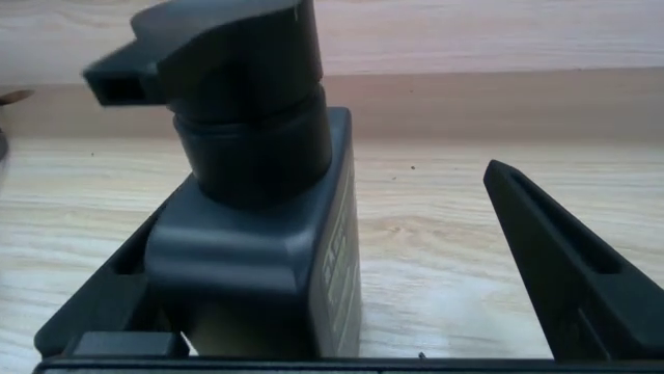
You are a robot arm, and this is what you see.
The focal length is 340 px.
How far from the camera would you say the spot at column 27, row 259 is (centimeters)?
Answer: 22.2 cm
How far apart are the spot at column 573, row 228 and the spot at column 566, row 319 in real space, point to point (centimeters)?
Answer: 2.3 cm
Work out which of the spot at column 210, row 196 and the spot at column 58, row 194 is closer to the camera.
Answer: the spot at column 210, row 196
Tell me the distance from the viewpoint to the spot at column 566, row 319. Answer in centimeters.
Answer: 8.0 cm
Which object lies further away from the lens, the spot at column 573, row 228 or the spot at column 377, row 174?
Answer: the spot at column 377, row 174
